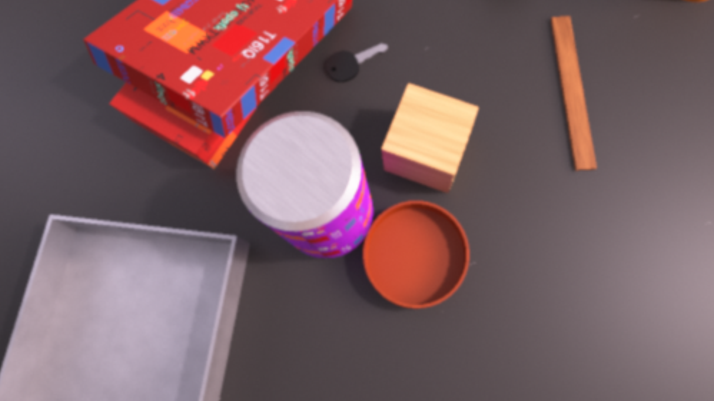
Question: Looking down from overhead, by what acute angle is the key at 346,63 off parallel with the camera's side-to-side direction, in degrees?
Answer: 25

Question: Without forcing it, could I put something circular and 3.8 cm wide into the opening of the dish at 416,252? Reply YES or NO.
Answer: YES

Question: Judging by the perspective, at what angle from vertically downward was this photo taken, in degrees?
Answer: 14

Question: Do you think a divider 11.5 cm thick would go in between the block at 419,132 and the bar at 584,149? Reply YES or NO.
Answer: NO

